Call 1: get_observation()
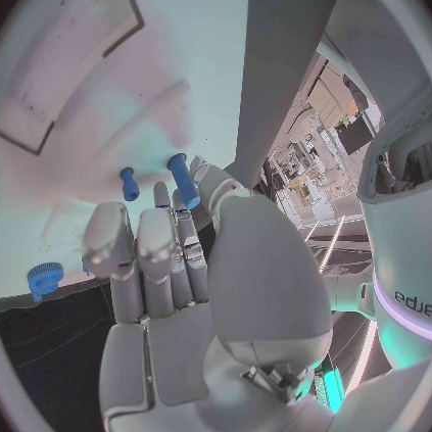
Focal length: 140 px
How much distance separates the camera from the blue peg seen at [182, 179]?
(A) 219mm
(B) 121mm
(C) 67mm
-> (B)
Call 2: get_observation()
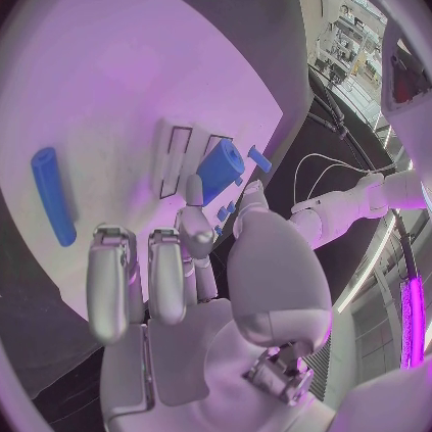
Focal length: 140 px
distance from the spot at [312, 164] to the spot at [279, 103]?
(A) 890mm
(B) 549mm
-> (B)
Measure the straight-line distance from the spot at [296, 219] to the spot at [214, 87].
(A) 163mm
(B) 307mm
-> (B)
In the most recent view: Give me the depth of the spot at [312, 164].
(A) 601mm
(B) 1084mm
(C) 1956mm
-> (A)
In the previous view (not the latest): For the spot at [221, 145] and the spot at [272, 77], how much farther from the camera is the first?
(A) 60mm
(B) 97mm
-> (A)
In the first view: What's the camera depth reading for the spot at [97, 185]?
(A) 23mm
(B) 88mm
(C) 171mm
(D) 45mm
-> (B)
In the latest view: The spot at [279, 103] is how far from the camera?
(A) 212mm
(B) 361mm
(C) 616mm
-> (A)
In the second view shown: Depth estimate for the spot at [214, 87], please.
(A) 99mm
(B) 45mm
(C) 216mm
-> (A)
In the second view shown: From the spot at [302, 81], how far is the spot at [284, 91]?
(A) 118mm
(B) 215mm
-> (A)
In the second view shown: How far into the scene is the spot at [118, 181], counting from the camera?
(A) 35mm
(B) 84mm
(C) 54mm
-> (B)
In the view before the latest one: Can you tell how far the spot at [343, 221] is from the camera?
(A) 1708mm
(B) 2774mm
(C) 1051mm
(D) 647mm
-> (B)
